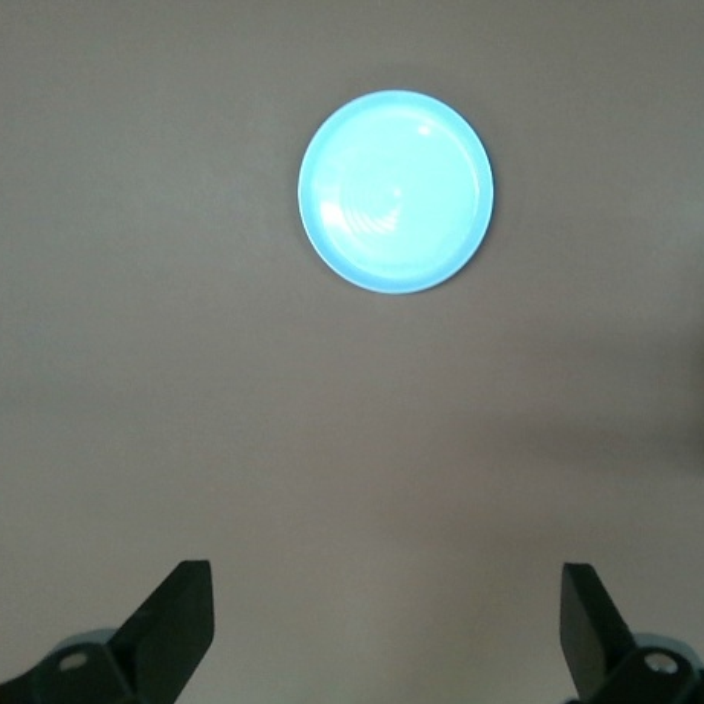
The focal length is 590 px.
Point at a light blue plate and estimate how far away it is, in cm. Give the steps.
Pixel: (396, 179)
Endpoints: (395, 90), (395, 292)
Span in pixels = 292 - 90 = 202 px
Real span ≈ 18.6 cm
Depth = focal length × real span / span in pixels = 590 × 18.6 / 202 = 54.3 cm
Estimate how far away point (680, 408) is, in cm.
60.0
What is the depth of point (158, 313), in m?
0.609
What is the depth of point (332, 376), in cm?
61.1
